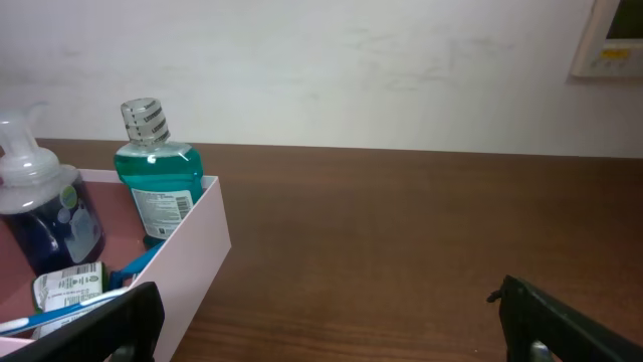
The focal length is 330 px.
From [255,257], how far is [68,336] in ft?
0.995

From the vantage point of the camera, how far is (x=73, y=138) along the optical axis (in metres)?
0.693

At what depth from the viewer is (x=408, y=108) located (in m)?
0.576

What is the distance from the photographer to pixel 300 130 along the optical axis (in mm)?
623

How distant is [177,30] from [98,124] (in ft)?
0.908

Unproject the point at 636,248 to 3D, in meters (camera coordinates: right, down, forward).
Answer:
(0.358, 0.077, 0.364)

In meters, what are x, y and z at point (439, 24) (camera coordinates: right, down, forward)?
(0.189, -0.242, 0.505)

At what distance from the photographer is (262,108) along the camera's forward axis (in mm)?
610

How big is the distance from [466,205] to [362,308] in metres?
0.234

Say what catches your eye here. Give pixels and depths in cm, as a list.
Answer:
- pale wall (352,70): 55.8 cm
- container wall (192,252): 27.5 cm
- teal bottle (156,186): 29.0 cm

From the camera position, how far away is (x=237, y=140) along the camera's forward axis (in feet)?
2.129

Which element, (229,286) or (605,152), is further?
(605,152)

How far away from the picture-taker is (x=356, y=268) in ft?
1.122

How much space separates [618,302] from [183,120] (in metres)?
0.685

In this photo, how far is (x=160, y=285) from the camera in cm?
22.5

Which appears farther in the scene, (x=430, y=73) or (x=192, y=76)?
(x=192, y=76)

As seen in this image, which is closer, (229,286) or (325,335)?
(325,335)

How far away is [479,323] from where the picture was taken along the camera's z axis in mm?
282
